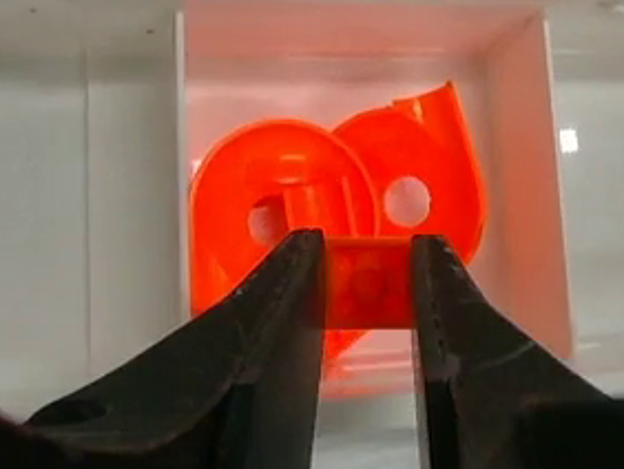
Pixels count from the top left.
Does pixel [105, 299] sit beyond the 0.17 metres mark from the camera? Yes
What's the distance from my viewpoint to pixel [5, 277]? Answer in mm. 219 millimetres
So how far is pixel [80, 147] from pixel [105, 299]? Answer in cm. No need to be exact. 4 centimetres
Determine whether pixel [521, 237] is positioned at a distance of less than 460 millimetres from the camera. Yes
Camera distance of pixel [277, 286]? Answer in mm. 119 millimetres
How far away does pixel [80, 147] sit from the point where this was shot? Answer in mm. 224 millimetres
